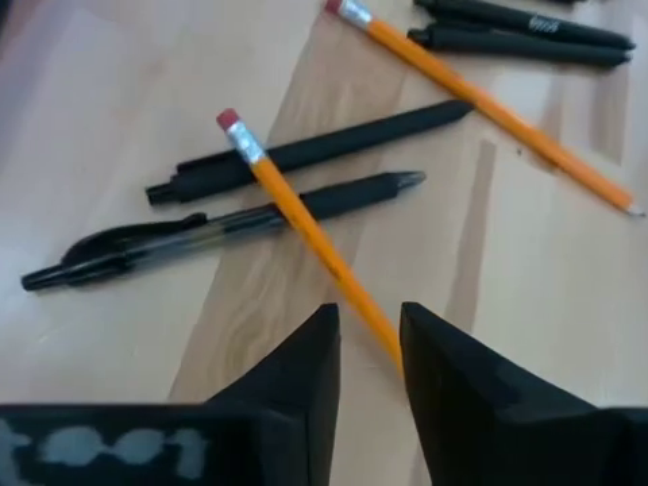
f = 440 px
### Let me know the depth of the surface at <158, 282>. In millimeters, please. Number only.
142

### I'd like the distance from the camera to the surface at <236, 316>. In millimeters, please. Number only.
148

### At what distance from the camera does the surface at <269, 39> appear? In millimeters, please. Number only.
175

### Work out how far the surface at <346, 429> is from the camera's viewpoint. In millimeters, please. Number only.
152

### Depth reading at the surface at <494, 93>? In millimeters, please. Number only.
210

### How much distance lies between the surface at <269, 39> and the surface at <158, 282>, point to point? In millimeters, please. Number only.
104

